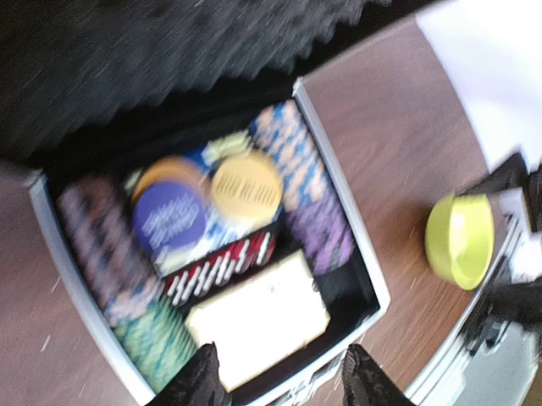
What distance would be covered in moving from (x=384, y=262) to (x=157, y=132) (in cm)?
23.9

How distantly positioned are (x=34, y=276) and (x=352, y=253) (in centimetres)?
24.9

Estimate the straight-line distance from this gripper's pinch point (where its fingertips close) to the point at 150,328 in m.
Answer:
0.09

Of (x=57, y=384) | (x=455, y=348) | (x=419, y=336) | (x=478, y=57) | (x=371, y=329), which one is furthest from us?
(x=478, y=57)

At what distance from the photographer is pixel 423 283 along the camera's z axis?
301 millimetres

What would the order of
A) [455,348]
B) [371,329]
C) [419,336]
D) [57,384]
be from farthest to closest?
[455,348] → [419,336] → [371,329] → [57,384]

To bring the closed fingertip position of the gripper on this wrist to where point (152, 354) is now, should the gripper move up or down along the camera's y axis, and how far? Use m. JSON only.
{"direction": "down", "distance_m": 0.032}

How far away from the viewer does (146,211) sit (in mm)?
159

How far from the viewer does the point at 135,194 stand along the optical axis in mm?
162

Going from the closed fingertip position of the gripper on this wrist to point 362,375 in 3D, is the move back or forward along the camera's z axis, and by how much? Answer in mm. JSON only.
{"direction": "back", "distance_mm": 22}

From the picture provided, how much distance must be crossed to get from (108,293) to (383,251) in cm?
24.6

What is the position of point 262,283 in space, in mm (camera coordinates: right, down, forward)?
(-11, 50, 193)

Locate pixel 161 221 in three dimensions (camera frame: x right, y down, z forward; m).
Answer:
(-0.070, 0.006, 0.162)

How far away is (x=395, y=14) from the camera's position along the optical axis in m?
0.11

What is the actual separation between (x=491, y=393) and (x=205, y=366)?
25.15 inches

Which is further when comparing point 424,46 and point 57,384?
point 424,46

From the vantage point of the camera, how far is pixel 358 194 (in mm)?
270

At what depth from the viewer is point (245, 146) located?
19.7 centimetres

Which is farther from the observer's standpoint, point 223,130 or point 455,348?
point 455,348

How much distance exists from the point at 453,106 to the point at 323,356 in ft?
1.35

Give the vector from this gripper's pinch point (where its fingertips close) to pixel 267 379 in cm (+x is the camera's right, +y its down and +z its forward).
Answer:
(-0.9, 7.1, 9.2)

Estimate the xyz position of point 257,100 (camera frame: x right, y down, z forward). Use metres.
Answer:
(-0.015, -0.078, 0.191)

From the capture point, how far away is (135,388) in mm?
143

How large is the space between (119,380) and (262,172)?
190 mm

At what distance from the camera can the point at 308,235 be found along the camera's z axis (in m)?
0.20

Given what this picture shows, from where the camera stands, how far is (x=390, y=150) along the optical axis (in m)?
0.30

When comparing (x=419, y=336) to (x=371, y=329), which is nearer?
(x=371, y=329)
